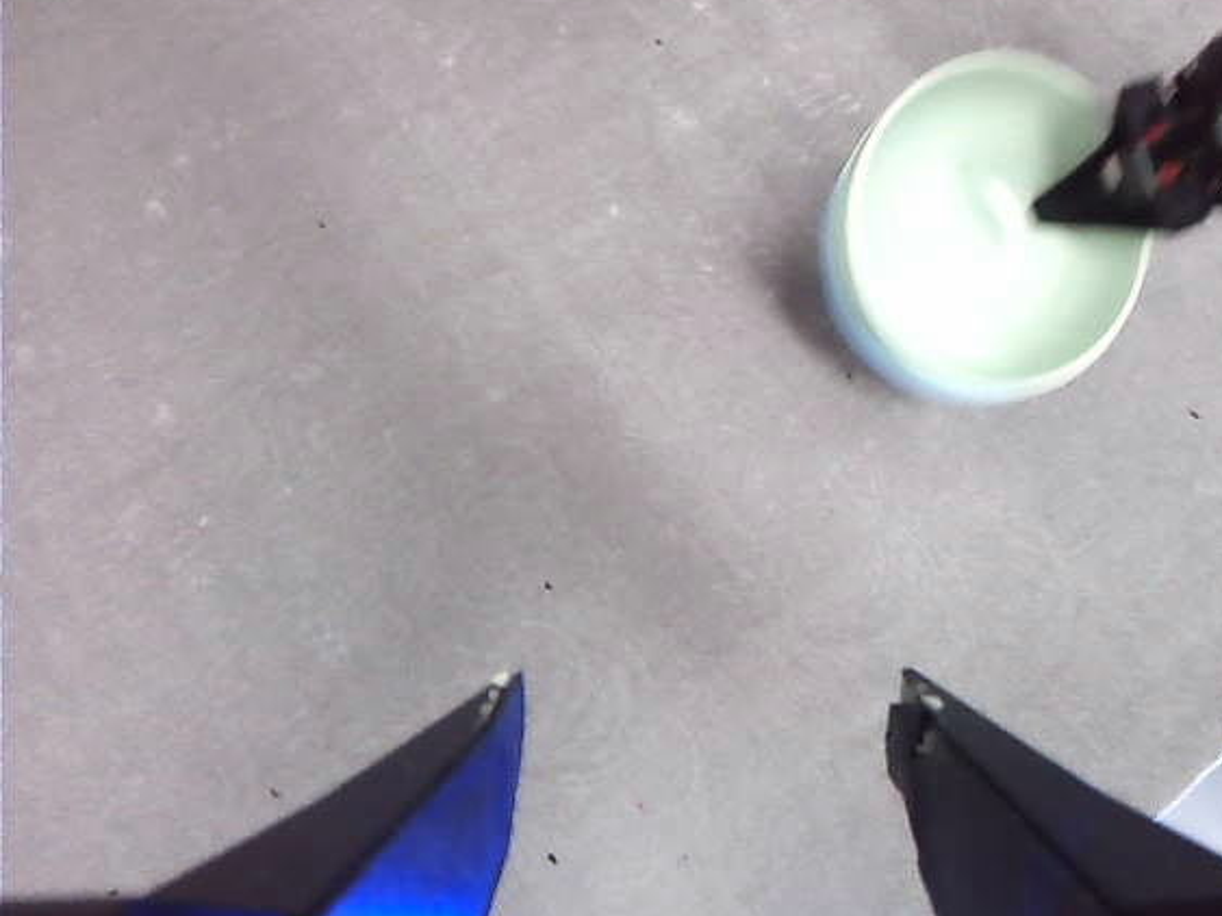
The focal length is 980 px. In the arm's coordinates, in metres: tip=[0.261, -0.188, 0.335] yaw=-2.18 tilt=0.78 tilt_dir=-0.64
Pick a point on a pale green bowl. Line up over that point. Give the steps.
Pale green bowl: at (971, 300)
Going straight down, the gripper lands at: (691, 877)
Offset right in the image ≈ 0.132 m
Offset up in the image ≈ 0.253 m
Image right, in the arm's axes = (cos(yaw), sin(yaw)) = (cos(-2.18), sin(-2.18)) = (-0.572, -0.820)
Image up, in the arm's axes = (-sin(yaw), cos(yaw)) = (0.820, -0.572)
Move = offset right · image right + offset up · image up = 0.132 · (-0.572, -0.820) + 0.253 · (0.820, -0.572) = (0.132, -0.253) m
Target = tip + move = (0.261, -0.188) + (0.132, -0.253) = (0.393, -0.441) m
Length of the move = √(0.132² + (-0.253)²) = 0.285 m
Lined up before moving (within 0.02 m)? 0.285 ≥ 0.02, so no
